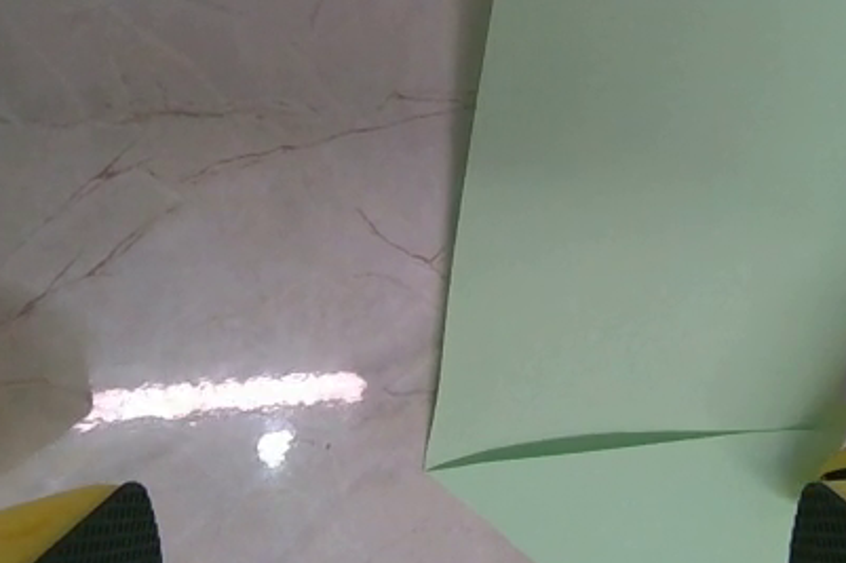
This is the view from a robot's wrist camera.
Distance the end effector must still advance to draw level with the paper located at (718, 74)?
Along the gripper's pointing direction, the paper located at (718, 74) lies ahead of the fingertips by 79 mm.
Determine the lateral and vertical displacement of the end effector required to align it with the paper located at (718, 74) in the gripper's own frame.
To center the paper located at (718, 74) on the tool axis, the gripper moves 46 mm to the right and 29 mm up.
